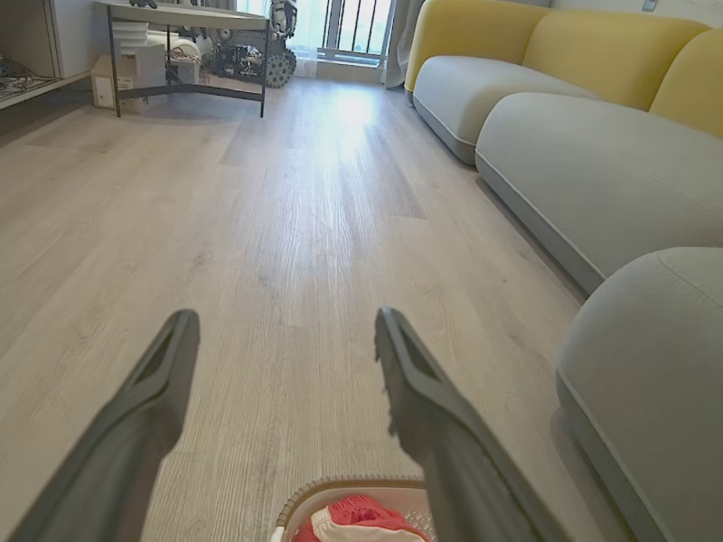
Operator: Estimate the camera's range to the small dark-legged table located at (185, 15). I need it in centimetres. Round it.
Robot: Roughly 190 centimetres
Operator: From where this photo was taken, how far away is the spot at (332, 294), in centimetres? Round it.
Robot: Roughly 102 centimetres
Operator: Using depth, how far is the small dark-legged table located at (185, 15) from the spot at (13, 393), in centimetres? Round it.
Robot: Roughly 188 centimetres
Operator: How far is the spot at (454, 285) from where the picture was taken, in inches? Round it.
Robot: Roughly 45 inches
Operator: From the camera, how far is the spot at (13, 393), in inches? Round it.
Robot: Roughly 25 inches
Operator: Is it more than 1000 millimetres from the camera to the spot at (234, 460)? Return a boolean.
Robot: False
